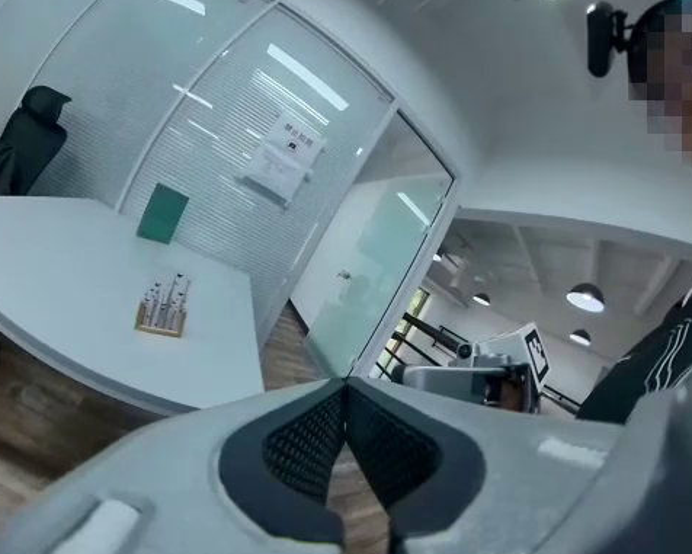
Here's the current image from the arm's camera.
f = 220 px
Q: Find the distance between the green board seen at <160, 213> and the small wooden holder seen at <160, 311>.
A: about 70.7 centimeters
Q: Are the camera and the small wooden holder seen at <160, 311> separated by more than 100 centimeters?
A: nope
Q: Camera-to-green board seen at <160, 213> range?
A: about 80.2 centimeters
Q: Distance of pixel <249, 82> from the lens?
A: about 96.4 centimeters
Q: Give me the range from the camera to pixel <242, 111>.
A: about 100.7 centimeters
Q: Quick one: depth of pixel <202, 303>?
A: about 63.8 centimeters
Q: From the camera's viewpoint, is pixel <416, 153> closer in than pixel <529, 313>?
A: yep
